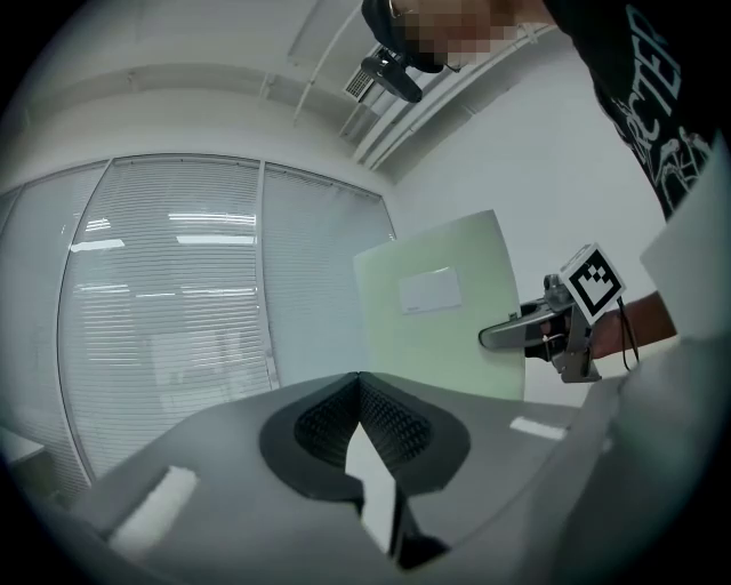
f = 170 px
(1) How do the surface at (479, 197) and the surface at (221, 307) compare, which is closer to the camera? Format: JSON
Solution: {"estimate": "surface at (221, 307)"}
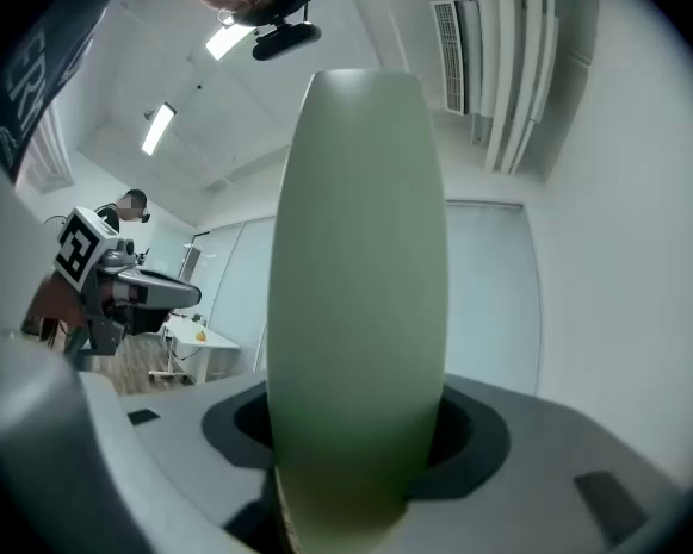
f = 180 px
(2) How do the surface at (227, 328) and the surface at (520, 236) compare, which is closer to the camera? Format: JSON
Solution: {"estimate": "surface at (520, 236)"}
